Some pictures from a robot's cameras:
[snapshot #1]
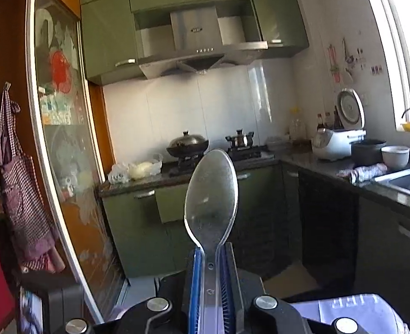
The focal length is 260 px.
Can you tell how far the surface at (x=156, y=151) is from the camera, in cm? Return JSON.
{"answer_cm": 226}
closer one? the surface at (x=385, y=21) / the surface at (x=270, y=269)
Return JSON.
{"answer": "surface at (x=385, y=21)"}
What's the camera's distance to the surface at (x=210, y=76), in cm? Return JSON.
{"answer_cm": 223}
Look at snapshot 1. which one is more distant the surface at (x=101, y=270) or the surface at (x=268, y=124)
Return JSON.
{"answer": "surface at (x=268, y=124)"}
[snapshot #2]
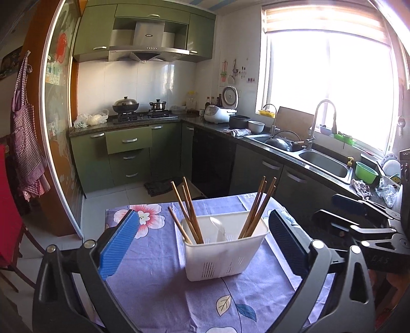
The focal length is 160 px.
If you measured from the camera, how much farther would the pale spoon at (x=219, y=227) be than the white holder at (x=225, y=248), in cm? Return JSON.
{"answer_cm": 4}
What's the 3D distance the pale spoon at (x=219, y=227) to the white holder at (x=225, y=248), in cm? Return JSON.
{"answer_cm": 5}
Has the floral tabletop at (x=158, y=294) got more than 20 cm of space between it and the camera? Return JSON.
{"answer": true}
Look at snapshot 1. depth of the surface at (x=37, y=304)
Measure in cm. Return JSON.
{"answer_cm": 14}
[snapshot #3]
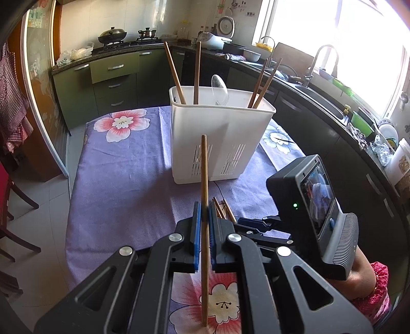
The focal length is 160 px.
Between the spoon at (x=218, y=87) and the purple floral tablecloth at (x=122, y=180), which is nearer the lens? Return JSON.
{"answer": "spoon"}
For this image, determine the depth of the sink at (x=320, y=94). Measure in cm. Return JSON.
{"answer_cm": 89}
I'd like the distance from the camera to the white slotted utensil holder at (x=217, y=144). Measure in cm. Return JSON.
{"answer_cm": 22}
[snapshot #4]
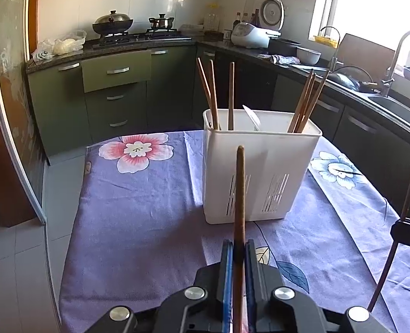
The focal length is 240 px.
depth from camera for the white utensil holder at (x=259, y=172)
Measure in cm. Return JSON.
{"answer_cm": 29}
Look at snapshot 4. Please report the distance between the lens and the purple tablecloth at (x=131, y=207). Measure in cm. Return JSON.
{"answer_cm": 37}
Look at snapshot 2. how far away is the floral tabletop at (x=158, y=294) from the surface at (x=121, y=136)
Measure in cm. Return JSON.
{"answer_cm": 144}
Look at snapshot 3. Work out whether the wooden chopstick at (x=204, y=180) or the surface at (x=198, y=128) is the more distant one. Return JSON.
{"answer": "surface at (x=198, y=128)"}
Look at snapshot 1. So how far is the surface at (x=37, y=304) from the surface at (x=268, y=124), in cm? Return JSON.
{"answer_cm": 235}
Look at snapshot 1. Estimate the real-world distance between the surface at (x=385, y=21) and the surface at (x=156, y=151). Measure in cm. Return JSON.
{"answer_cm": 205}
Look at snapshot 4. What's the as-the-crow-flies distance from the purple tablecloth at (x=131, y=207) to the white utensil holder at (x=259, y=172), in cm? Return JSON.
{"answer_cm": 21}
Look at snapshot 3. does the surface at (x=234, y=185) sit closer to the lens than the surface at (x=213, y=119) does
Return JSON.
{"answer": false}
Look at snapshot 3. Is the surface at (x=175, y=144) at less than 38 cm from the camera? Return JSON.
{"answer": true}
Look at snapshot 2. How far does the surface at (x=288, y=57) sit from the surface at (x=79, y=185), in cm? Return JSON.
{"answer_cm": 264}
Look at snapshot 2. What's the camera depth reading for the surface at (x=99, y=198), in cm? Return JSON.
{"answer_cm": 154}
